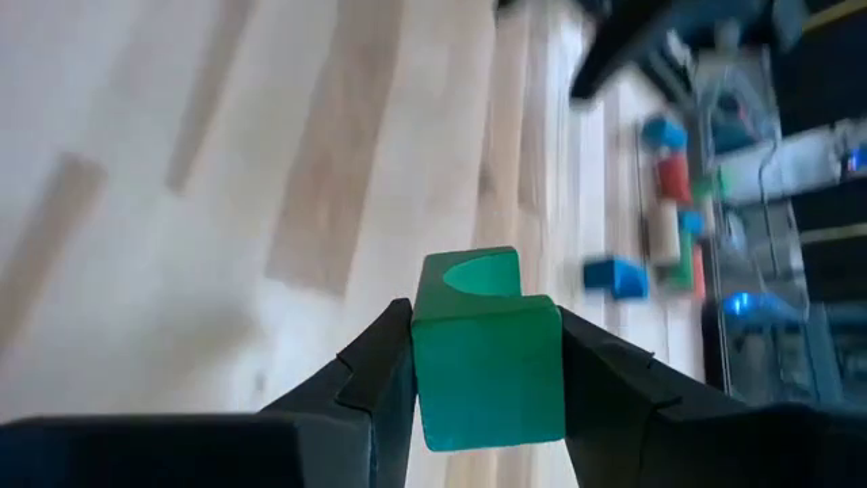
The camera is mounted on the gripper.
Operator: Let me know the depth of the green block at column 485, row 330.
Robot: Roughly 8.5 cm.
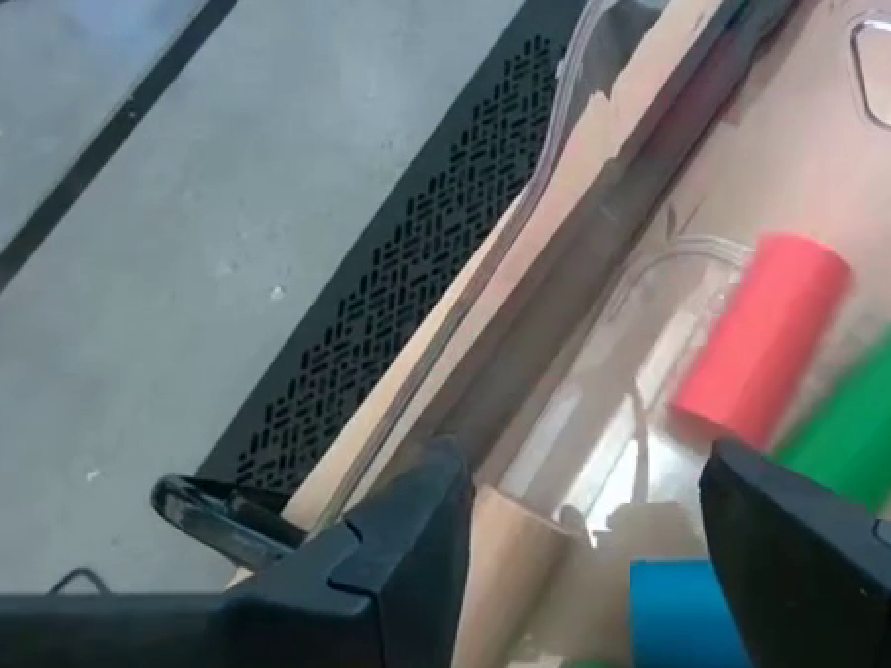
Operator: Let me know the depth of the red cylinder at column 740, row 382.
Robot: Roughly 19.0 cm.
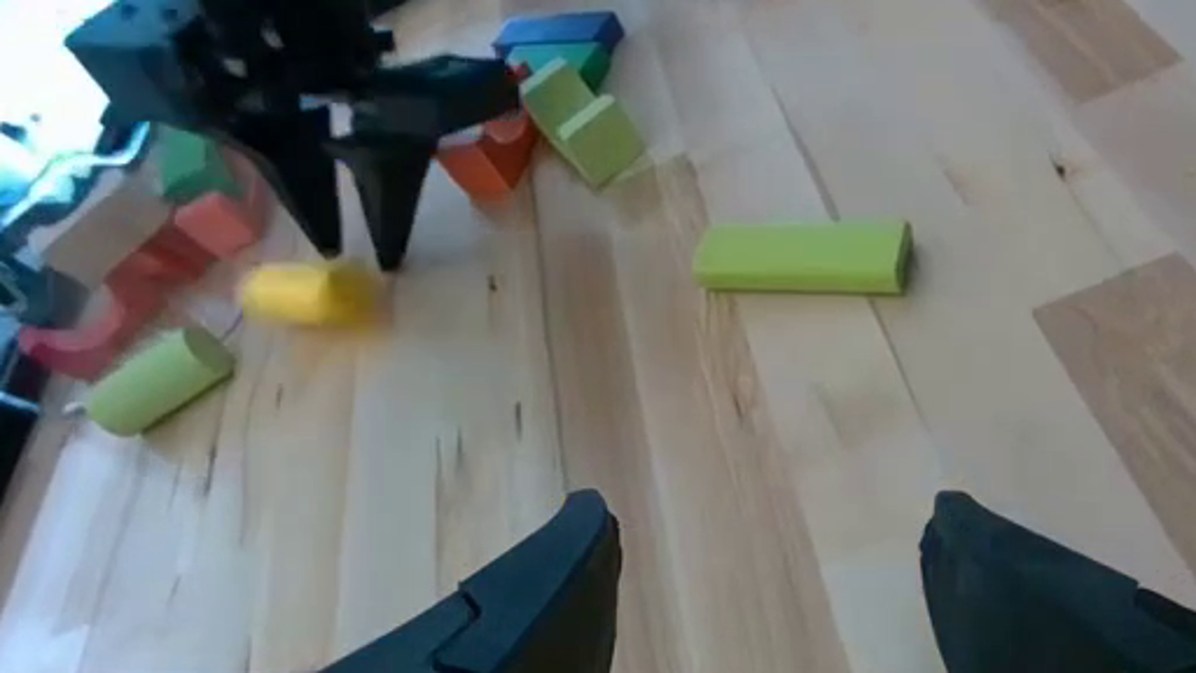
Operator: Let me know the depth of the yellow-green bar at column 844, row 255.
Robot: Roughly 25.6 cm.
